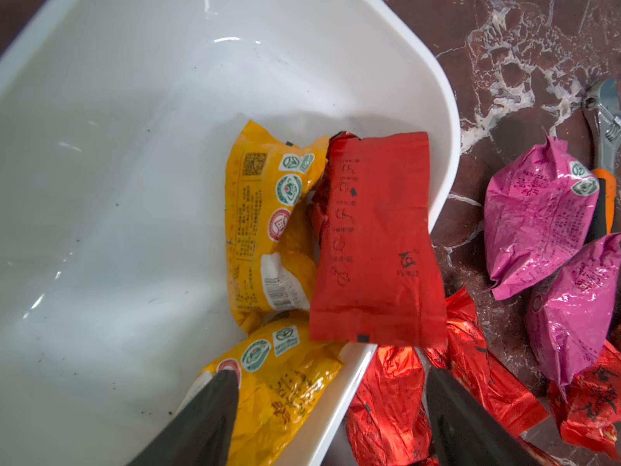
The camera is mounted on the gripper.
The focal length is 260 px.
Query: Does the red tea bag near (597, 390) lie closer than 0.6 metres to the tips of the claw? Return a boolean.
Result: true
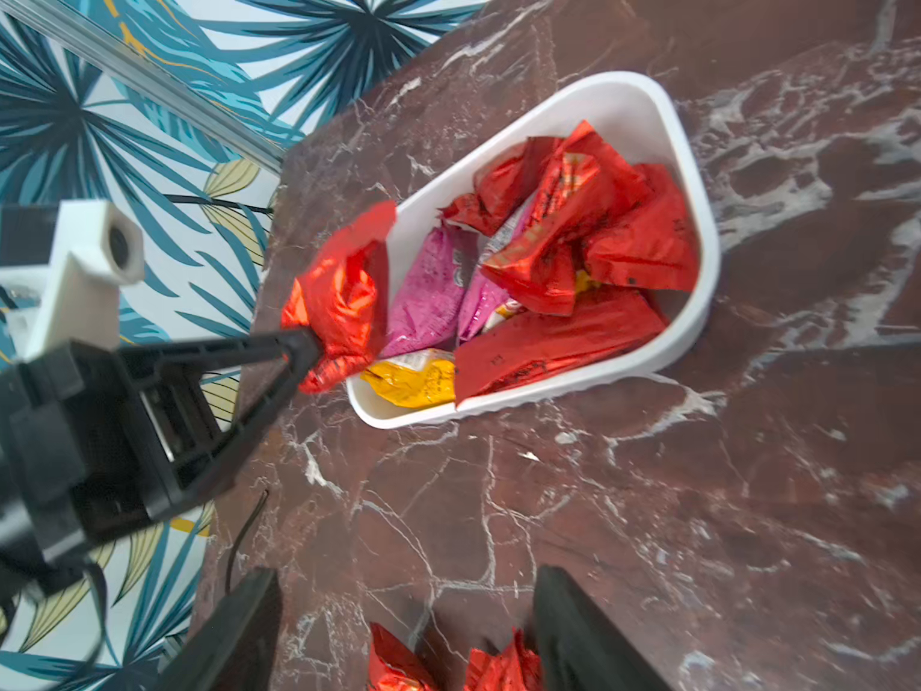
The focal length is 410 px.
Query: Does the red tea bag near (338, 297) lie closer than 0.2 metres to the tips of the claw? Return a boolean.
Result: true
